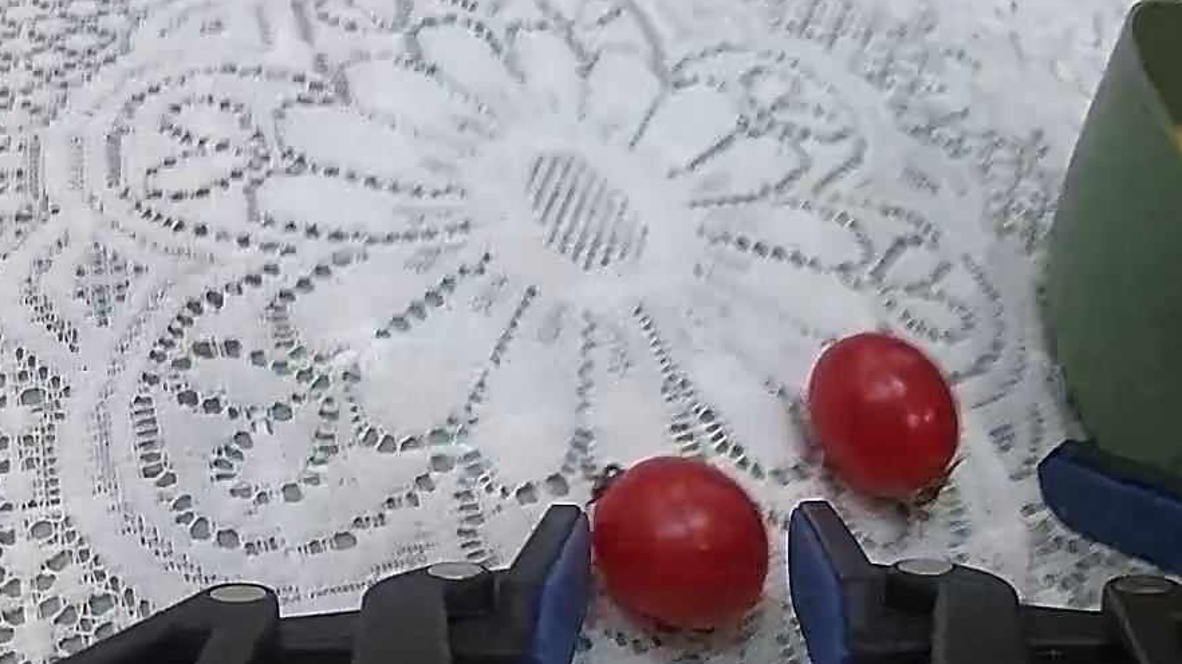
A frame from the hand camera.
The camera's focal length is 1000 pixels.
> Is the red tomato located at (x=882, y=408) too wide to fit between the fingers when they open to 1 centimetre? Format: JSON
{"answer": true}
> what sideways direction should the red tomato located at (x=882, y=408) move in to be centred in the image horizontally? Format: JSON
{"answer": "left"}
